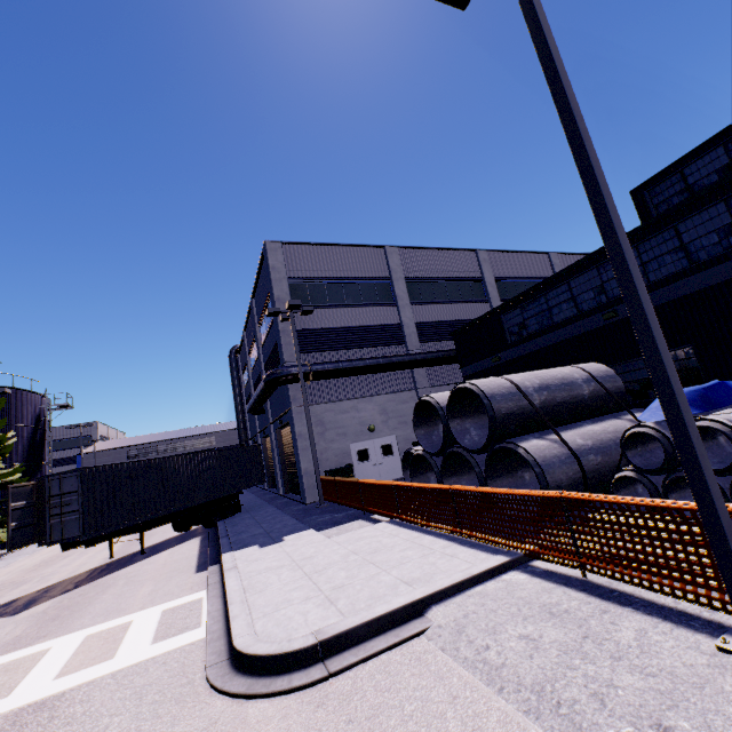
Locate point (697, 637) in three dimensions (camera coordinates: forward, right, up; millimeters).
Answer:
(3881, 3511, -2880)

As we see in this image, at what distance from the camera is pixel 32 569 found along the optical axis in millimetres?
16938

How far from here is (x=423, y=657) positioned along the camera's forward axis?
4.68 m

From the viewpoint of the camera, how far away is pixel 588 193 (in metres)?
4.51

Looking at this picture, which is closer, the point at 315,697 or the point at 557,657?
the point at 557,657

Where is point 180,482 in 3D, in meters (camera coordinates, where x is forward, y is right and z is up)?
(16.69, -8.47, -5.29)

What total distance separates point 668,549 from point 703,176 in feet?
49.5

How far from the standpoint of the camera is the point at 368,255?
24531 millimetres

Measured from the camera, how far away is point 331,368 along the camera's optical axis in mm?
19844

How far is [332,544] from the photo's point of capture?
9.77 meters

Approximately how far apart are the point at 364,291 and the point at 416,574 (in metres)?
19.3

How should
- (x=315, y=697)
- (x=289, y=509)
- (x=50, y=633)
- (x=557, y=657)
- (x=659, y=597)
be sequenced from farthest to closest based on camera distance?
(x=289, y=509)
(x=50, y=633)
(x=659, y=597)
(x=315, y=697)
(x=557, y=657)

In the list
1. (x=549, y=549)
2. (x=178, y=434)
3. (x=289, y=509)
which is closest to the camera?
(x=549, y=549)

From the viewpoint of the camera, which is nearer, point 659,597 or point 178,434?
point 659,597

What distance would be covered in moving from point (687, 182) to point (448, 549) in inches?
626

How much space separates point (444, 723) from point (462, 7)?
410 inches

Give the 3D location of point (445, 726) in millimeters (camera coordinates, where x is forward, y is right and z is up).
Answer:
(3539, 769, -3489)

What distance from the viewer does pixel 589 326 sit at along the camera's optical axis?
1427cm

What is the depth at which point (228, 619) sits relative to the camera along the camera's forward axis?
6855 millimetres

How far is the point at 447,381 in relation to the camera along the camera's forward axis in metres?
24.4

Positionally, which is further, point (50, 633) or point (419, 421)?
point (419, 421)

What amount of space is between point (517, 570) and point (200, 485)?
15.8 metres

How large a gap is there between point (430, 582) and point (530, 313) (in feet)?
45.8
